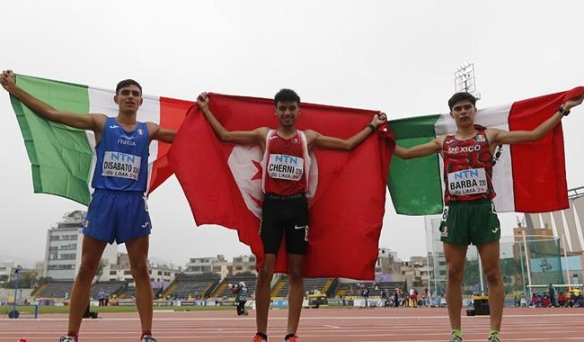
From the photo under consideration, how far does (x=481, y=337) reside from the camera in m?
6.28

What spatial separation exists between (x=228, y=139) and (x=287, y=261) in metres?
1.27

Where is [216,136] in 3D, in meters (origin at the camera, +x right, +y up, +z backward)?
(-0.73, 0.34, -4.88)

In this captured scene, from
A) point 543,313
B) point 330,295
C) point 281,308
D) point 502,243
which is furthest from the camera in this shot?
point 330,295

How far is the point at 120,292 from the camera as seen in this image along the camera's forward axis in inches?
2434

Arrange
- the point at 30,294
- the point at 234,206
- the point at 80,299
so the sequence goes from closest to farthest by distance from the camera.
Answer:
the point at 80,299 < the point at 234,206 < the point at 30,294

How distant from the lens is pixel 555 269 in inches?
991

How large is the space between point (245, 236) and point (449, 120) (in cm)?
276

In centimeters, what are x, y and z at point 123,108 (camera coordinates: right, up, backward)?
(-146, 54, -436)

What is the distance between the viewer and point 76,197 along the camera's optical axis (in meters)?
4.89

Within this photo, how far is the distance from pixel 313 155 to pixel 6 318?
1504cm

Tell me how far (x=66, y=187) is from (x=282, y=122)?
2.23 m

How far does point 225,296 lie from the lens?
5612 centimetres

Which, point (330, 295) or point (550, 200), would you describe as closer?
point (550, 200)

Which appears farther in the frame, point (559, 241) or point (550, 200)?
point (559, 241)

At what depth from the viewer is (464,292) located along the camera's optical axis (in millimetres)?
22297

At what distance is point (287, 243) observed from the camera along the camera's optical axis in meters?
4.36

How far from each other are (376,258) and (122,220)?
232cm

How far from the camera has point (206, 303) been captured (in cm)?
4150

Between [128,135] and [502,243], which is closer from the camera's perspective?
[128,135]

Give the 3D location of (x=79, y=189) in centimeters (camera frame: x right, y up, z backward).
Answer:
(-210, -18, -496)

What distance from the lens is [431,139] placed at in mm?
5754

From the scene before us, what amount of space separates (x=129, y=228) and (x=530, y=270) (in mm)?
24645
